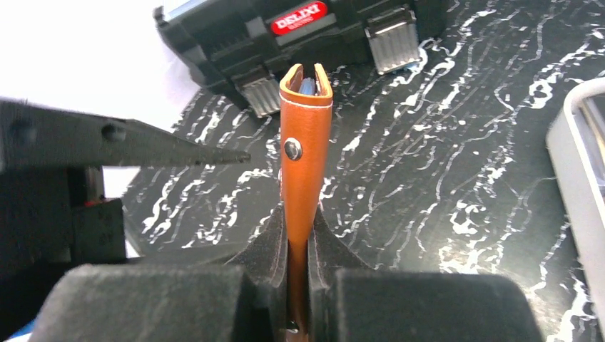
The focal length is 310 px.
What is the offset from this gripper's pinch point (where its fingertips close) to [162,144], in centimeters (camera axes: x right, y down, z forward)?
(-6.5, -3.3, -0.2)

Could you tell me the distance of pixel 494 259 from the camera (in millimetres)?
356

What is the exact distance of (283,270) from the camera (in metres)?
0.08

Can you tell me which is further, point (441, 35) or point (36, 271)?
point (441, 35)

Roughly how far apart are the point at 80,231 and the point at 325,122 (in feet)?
0.45

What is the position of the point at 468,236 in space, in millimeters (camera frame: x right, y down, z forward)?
(202, 77, 374)

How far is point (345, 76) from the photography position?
20.83 inches

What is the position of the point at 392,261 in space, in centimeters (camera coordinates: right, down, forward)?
(11.6, 11.3, 39.9)

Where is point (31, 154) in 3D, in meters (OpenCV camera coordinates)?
(-0.090, -0.006, 0.101)

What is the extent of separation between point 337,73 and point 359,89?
0.192 feet

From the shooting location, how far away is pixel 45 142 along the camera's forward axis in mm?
105

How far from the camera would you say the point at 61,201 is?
13.3cm

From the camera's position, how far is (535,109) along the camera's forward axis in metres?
0.39

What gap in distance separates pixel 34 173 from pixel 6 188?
0.01 meters

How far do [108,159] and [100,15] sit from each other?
1.636 ft

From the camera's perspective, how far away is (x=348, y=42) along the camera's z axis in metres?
0.44

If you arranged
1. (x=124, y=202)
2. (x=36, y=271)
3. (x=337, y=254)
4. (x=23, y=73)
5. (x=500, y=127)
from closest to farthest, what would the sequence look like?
(x=337, y=254)
(x=36, y=271)
(x=500, y=127)
(x=23, y=73)
(x=124, y=202)

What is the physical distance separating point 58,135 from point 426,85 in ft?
1.52

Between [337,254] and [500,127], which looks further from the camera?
[500,127]

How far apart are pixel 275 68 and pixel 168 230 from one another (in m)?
0.35

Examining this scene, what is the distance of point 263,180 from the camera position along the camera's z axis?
522 millimetres

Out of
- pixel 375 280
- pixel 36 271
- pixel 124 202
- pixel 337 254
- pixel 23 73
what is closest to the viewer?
pixel 375 280

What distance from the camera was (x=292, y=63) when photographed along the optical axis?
479 mm

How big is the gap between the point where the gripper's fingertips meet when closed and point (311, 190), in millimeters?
59

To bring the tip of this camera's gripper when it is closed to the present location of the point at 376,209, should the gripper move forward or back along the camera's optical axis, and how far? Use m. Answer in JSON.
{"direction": "forward", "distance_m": 0.281}

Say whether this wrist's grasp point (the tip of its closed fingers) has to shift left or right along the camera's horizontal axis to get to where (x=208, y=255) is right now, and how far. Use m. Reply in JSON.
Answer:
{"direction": "left", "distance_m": 0.053}

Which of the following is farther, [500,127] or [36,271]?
[500,127]
